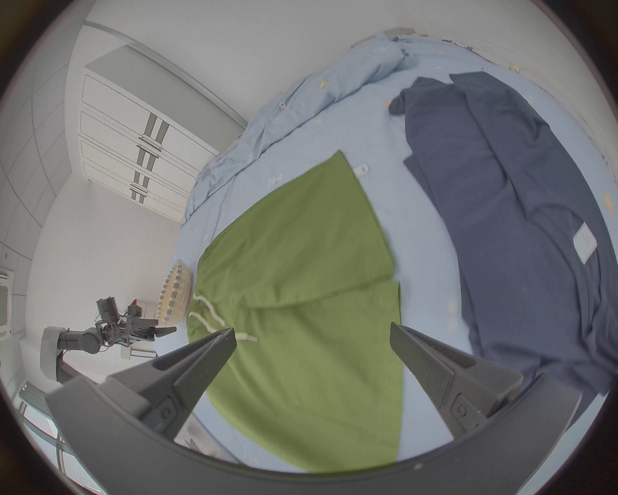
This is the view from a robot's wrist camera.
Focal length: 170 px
Q1. When you look at this picture and think about how far things are from the camera, which would you say is nearer, the spot at pixel (240, 331) or the spot at pixel (218, 131)?
A1. the spot at pixel (240, 331)

Q2. When you look at this picture and think about how far things are from the camera, which would you say is nearer, the spot at pixel (205, 237) or the spot at pixel (377, 147)?
A2. the spot at pixel (377, 147)

Q3. When you look at this picture and think about how far things are from the camera, which would you say is nearer, the spot at pixel (317, 181) or the spot at pixel (172, 195)?
A3. the spot at pixel (317, 181)

Q4. Can you estimate how far the spot at pixel (238, 311) is from the spot at pixel (317, 181)?
A4. 11.0 inches

Q5. Is the spot at pixel (238, 311) at less than 16 inches from the camera?
A5. yep

Q6. Between the spot at pixel (205, 237) and the spot at pixel (172, 195), how far is it?
A6. 61.3 inches

